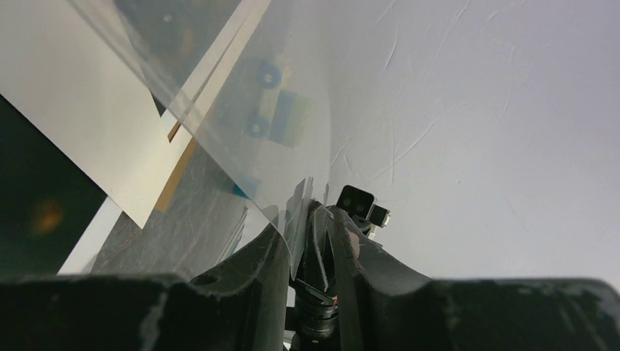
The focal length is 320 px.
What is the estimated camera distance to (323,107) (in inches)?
21.60

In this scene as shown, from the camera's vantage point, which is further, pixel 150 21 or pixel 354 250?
pixel 150 21

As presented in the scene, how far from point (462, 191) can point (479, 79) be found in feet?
0.67

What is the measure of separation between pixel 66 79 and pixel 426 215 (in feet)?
1.97

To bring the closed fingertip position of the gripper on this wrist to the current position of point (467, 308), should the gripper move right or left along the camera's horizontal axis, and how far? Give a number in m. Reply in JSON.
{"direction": "right", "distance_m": 0.017}

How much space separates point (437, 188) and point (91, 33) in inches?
22.66

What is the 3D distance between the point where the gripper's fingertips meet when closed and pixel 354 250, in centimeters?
5.8

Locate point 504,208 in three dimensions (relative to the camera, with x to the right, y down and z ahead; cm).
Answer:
(35.8, 6.1, 59.2)

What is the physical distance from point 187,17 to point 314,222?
0.508 feet

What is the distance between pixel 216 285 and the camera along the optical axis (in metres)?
0.07

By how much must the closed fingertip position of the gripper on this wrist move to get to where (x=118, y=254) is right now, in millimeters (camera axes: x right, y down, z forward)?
(-112, 26, 33)

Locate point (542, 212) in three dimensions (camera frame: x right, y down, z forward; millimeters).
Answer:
(425, 67, 586)

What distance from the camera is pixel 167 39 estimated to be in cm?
15.7

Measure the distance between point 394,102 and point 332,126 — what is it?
0.11 metres

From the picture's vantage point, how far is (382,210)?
0.38 metres

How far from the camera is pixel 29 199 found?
0.11 metres

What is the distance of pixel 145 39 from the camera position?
0.14 metres

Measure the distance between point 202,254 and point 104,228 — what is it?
0.25 meters

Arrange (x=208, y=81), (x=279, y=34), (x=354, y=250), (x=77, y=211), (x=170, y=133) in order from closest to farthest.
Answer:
(x=354, y=250)
(x=77, y=211)
(x=170, y=133)
(x=208, y=81)
(x=279, y=34)

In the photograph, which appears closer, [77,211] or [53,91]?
[53,91]

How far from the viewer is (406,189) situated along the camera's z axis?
59.8 cm

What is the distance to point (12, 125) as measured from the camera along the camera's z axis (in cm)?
9.2

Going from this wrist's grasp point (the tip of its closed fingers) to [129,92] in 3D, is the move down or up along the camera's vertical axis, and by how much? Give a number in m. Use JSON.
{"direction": "up", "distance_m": 0.056}

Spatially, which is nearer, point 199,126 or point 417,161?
point 199,126

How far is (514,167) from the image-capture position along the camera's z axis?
561 mm

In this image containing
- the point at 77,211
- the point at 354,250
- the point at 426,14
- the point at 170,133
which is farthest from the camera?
the point at 426,14

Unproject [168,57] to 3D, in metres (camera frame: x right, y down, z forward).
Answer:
(-0.076, -0.062, 0.162)
